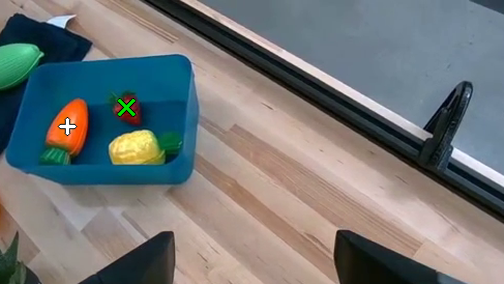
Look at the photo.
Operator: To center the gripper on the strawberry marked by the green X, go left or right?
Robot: It's left for the strawberry marked by the green X.
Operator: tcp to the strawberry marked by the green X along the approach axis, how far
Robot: Something like 11.5 in.
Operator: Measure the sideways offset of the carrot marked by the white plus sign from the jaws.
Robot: My estimate is 7.5 in to the left.
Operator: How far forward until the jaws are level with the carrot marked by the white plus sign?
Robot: Still 11.0 in.
